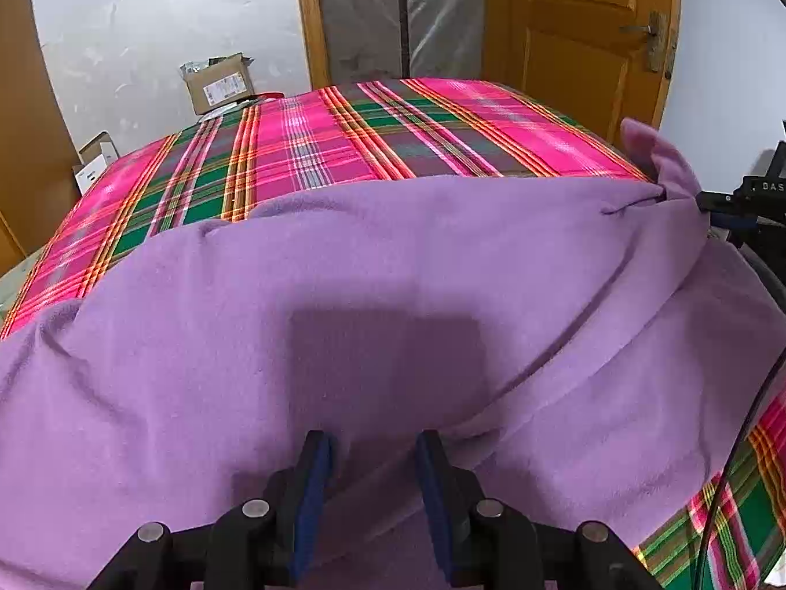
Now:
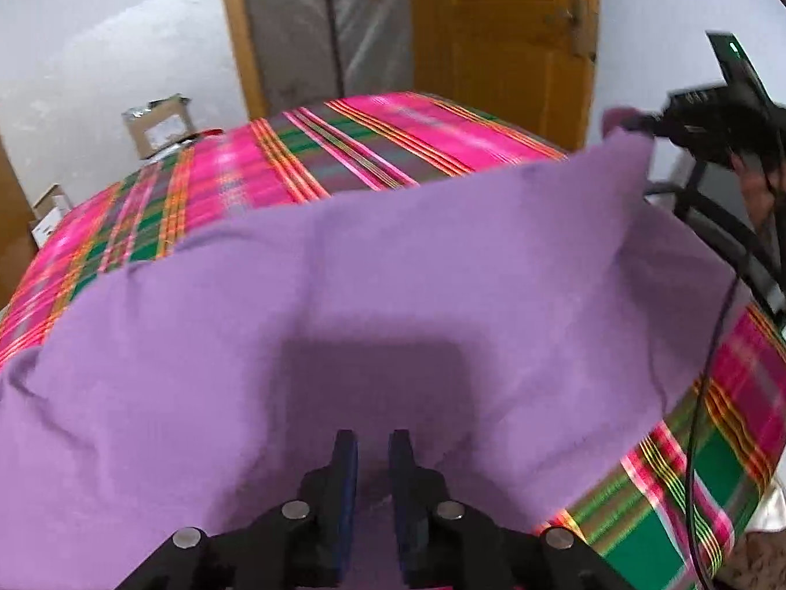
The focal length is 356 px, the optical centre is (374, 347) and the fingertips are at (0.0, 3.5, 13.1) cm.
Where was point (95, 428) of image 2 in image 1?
[141, 399]
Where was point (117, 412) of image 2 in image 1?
[174, 385]
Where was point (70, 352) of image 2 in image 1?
[116, 311]
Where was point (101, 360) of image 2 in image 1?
[154, 325]
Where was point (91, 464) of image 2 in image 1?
[132, 439]
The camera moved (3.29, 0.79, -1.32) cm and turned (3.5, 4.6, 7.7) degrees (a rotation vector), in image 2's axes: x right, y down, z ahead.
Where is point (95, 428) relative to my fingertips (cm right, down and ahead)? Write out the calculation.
In image 1: (141, 399)
Lens distortion: too large to triangulate
Depth ≈ 13.7 cm
Right of the camera ≈ -14.2 cm
Down from the camera ≈ 4.1 cm
From the fingertips = (right, down, depth) − fingertips = (-14.2, 4.1, 13.7) − (0.0, 3.5, 13.1) = (-14.2, 0.6, 0.6) cm
If I closed now, would that point be between the fingertips? no
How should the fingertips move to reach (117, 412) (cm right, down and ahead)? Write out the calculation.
In image 1: (174, 385)
Lens distortion: too large to triangulate
Depth ≈ 13.7 cm
Right of the camera ≈ -12.4 cm
Down from the camera ≈ 3.1 cm
From the fingertips = (right, down, depth) − fingertips = (-12.4, 3.1, 13.7) − (0.0, 3.5, 13.1) = (-12.4, -0.4, 0.6) cm
If I closed now, would that point be between the fingertips? no
